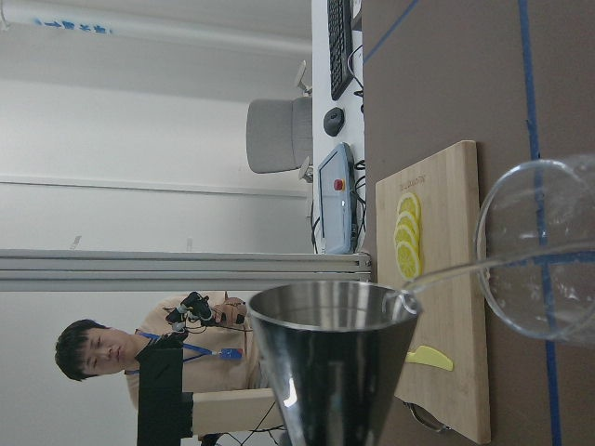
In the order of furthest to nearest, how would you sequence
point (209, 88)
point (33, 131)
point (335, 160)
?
point (209, 88)
point (33, 131)
point (335, 160)

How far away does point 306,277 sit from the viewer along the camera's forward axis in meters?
0.72

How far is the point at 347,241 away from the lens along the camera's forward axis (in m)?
1.10

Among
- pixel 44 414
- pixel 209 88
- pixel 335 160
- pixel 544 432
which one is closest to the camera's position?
pixel 544 432

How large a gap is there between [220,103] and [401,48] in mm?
2240

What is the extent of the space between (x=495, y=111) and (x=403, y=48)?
10.09 inches

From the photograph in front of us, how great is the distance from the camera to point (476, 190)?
0.48 meters

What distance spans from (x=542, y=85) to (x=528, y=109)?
2.4 cm

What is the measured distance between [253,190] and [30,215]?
1262mm

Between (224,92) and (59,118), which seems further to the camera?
(224,92)

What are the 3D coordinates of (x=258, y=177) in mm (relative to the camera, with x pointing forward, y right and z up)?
(2755, -249, 303)

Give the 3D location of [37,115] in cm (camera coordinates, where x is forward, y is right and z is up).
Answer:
(248.1, -149.8, 63.2)

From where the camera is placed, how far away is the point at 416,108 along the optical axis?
2.053 ft

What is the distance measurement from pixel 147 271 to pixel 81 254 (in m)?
0.10

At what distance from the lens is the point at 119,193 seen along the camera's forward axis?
2.53m

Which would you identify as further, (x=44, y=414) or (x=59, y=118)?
(x=59, y=118)

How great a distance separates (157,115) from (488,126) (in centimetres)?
249.0

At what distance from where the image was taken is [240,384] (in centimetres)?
175.4

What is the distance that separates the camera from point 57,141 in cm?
248.5

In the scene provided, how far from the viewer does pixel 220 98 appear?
2763mm

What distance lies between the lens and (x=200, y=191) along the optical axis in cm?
264.6

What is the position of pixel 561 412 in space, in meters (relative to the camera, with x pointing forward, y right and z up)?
(0.370, 0.227, -0.161)

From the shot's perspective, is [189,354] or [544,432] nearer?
[544,432]
